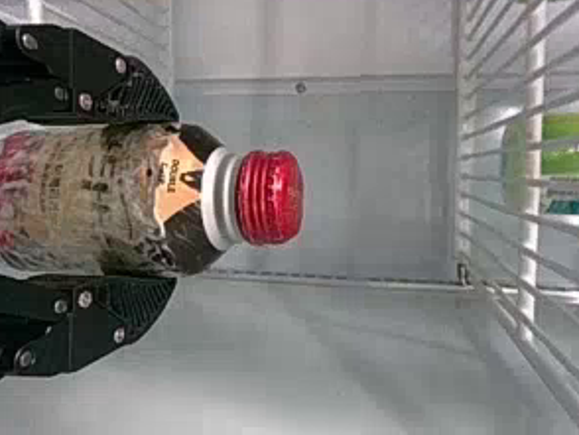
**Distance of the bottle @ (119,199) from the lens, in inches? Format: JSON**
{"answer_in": 6.4}

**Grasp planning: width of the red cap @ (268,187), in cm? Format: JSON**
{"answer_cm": 2.7}

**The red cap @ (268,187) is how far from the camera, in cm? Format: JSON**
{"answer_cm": 16.7}

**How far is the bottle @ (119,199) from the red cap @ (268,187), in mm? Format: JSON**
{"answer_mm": 57}

